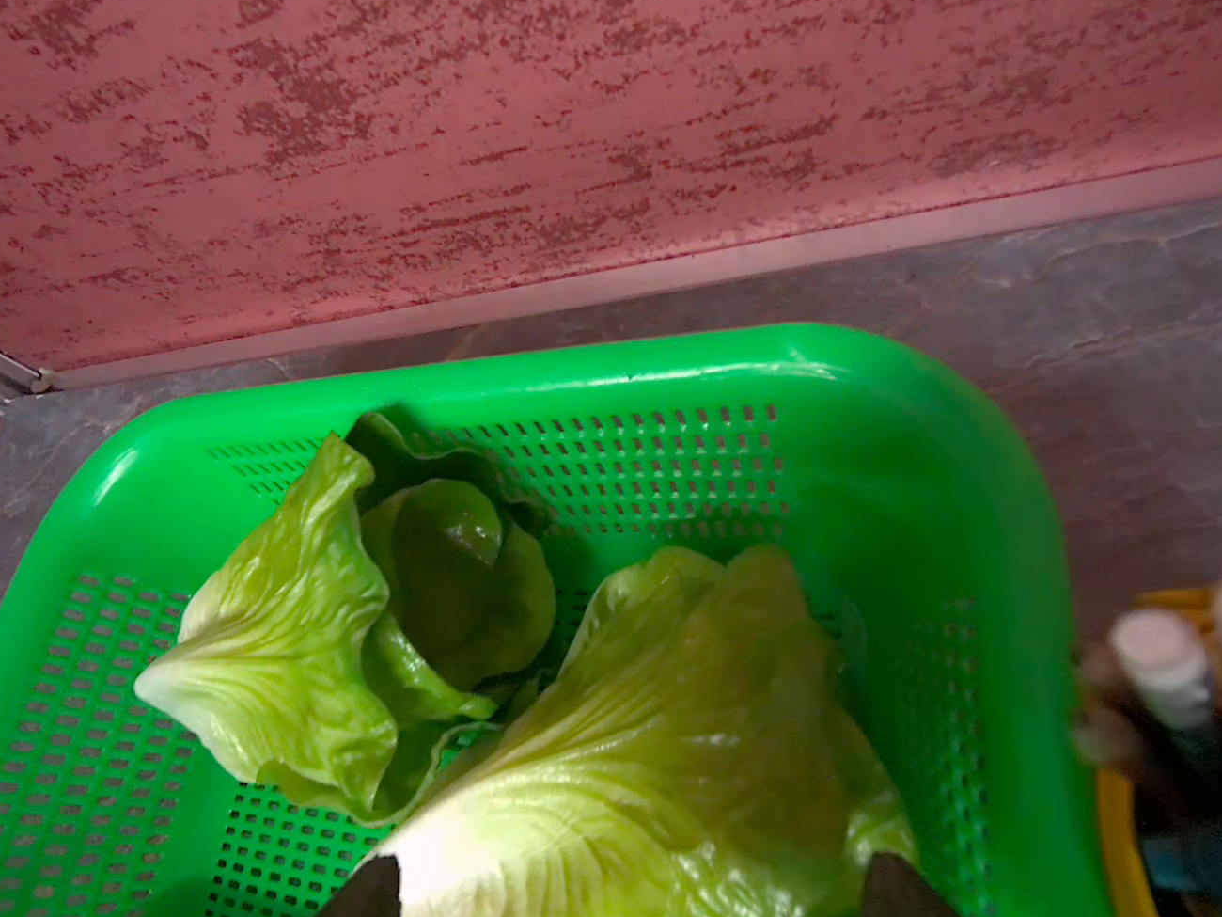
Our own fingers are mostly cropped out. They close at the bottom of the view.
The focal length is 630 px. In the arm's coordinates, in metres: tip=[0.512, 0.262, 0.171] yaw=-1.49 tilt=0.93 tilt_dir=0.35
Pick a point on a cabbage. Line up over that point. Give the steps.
Cabbage: pixel (634, 865)
Where the gripper would land: (704, 882)
Offset right in the image ≈ -0.018 m
Offset up in the image ≈ 0.002 m
Image right, in the arm's axes = (cos(yaw), sin(yaw)) = (cos(-1.49), sin(-1.49)) = (0.081, -0.997)
Image up, in the arm's axes = (-sin(yaw), cos(yaw)) = (0.997, 0.081)
Move = offset right · image right + offset up · image up = -0.018 · (0.081, -0.997) + 0.002 · (0.997, 0.081) = (0.001, 0.018) m
Target = tip + move = (0.512, 0.262) + (0.001, 0.018) = (0.513, 0.280) m
Distance to move = √(0.001² + 0.018²) = 0.018 m
Already lined up (within 0.02 m)? 0.018 < 0.02, so yes
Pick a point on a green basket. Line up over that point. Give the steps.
Green basket: pixel (101, 881)
Where the gripper would land: (704, 882)
Offset right in the image ≈ -0.280 m
Offset up in the image ≈ -0.008 m
Image right, in the arm's axes = (cos(yaw), sin(yaw)) = (cos(-1.49), sin(-1.49)) = (0.081, -0.997)
Image up, in the arm's axes = (-sin(yaw), cos(yaw)) = (0.997, 0.081)
Move = offset right · image right + offset up · image up = -0.280 · (0.081, -0.997) + (-0.008) · (0.997, 0.081) = (-0.031, 0.279) m
Target = tip + move = (0.512, 0.262) + (-0.031, 0.279) = (0.481, 0.541) m
Distance to move = √((-0.031)² + 0.279²) = 0.281 m
Already lined up (within 0.02 m)? 0.281 ≥ 0.02, so no
